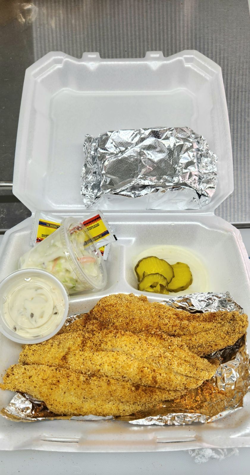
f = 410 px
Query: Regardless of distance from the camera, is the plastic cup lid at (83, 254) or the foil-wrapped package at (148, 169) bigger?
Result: The foil-wrapped package.
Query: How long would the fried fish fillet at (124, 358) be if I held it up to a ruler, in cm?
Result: 15.1 cm.
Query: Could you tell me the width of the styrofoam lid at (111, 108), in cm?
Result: 24.6 cm.
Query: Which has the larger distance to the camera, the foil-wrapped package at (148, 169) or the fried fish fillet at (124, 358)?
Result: The foil-wrapped package.
